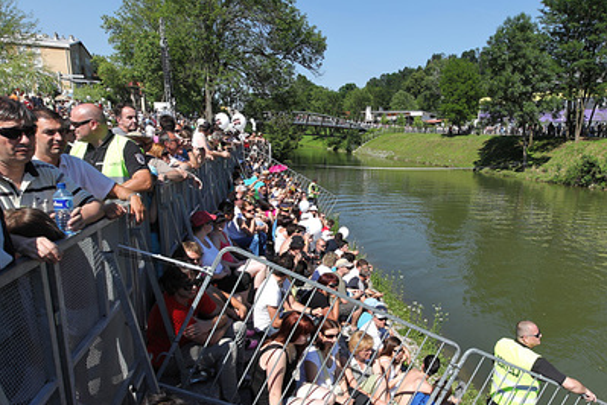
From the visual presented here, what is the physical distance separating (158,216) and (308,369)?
2.16m

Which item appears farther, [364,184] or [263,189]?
[364,184]

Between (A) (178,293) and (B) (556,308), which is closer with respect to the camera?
(A) (178,293)

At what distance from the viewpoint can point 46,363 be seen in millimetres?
2249

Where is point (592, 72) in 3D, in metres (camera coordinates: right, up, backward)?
(25.70, 11.58, -39.64)

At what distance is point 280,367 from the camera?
3848 mm

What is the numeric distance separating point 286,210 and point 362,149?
62.7m

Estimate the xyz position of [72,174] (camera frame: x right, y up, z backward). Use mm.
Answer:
(-1748, 195, -3896)

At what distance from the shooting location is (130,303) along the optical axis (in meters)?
3.30

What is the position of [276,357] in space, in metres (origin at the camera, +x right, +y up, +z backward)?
(-0.22, -1.31, -3.89)

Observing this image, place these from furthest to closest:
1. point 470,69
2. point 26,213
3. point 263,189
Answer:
point 470,69 > point 263,189 > point 26,213

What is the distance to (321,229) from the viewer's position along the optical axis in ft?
39.7

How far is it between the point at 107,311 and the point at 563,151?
44.2 meters

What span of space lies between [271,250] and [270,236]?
1.44ft

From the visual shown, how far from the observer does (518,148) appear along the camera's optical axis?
4599cm

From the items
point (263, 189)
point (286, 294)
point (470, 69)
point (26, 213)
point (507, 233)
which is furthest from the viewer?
point (470, 69)

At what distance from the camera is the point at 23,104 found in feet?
9.68

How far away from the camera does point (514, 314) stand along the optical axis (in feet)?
34.2

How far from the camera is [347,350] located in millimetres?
5533

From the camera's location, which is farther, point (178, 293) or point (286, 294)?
point (286, 294)

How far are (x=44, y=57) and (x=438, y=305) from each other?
2489 inches

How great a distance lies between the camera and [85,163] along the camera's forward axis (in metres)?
4.05

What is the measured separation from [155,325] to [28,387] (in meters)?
1.94
